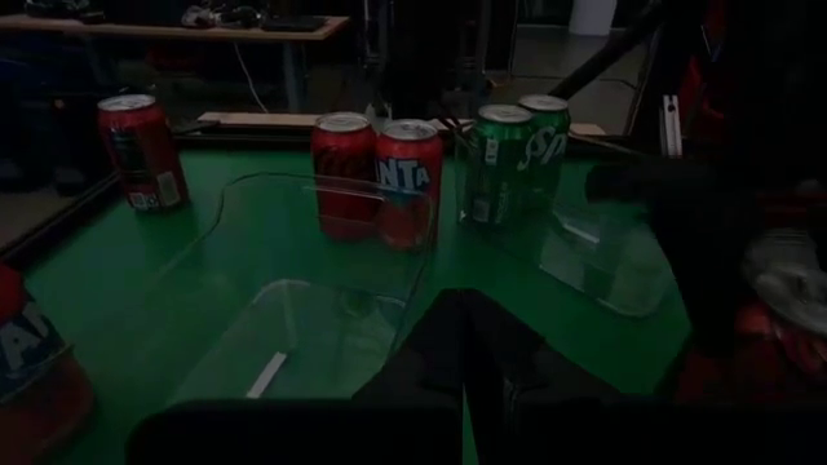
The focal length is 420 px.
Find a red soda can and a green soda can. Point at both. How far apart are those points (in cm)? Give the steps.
Red soda can: pixel (408, 146), depth ≈ 38.1 cm
Green soda can: pixel (547, 107), depth ≈ 44.6 cm
Difference in the image plane ≈ 15.7 cm
Depth difference = 44.6 - 38.1 = 6.5 cm
Straight-line distance = sqrt(difference in the image plane^2 + depth difference^2) = sqrt(15.7^2 + 6.5^2) = 17.0 cm
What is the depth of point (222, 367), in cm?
31.5
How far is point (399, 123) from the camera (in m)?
0.415
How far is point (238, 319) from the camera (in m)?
0.357
